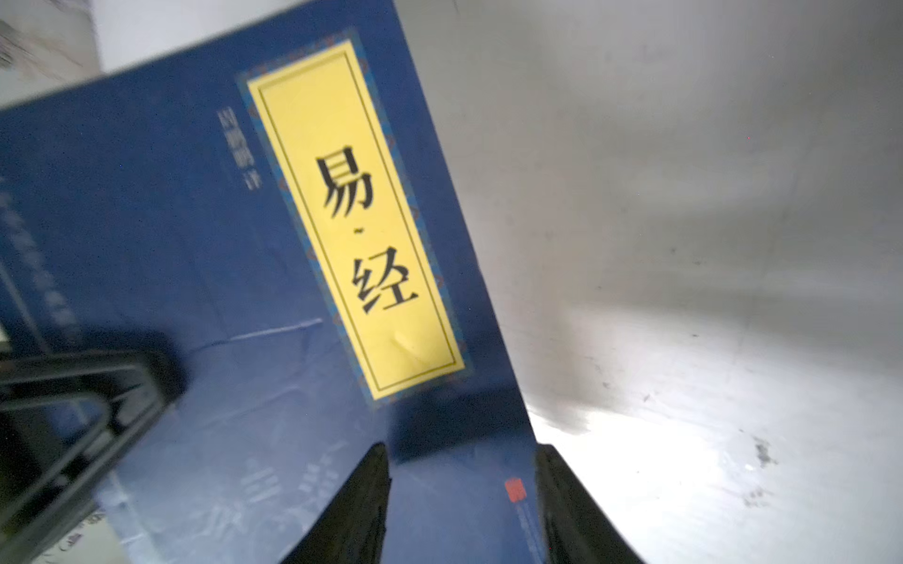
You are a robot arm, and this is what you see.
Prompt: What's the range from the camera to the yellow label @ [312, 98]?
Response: Close to 8.5 centimetres.

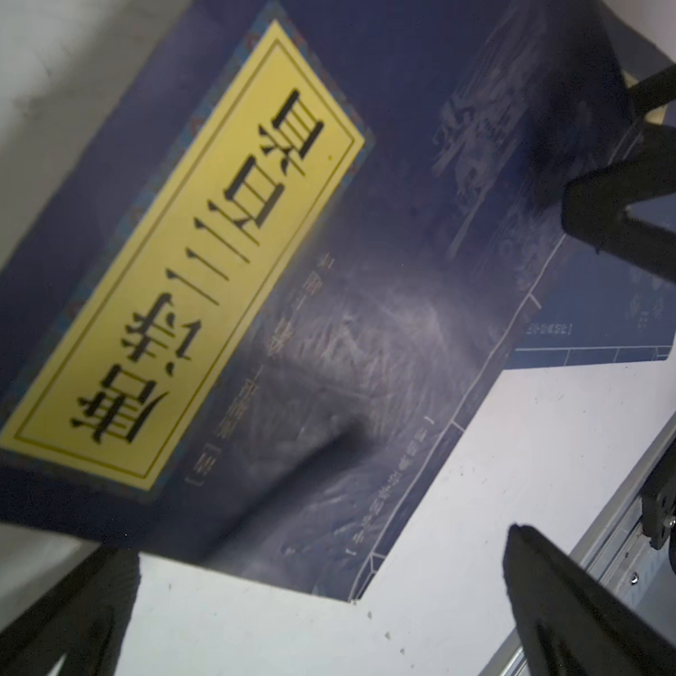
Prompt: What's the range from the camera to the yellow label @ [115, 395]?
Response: Close to 7.6 centimetres.

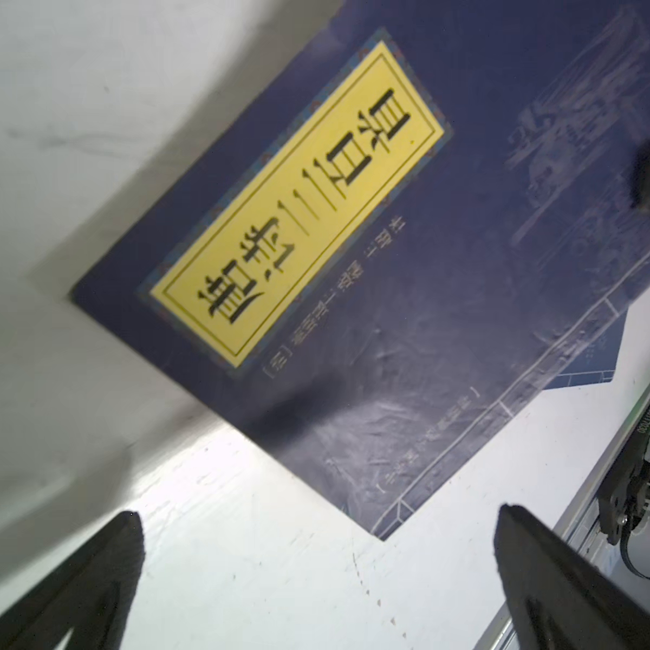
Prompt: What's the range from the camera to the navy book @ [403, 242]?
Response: Close to 11.0 centimetres.

